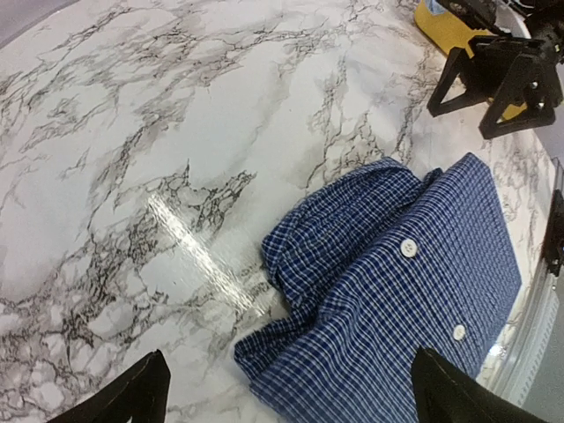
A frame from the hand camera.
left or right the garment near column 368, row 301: Right
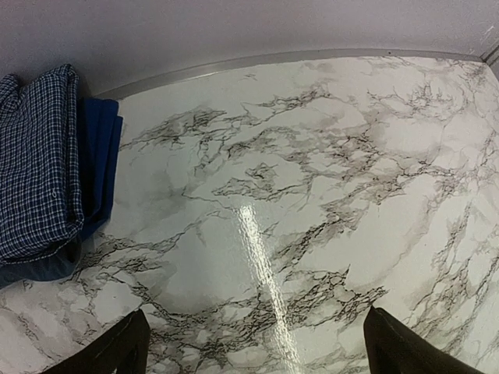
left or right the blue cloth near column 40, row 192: Left
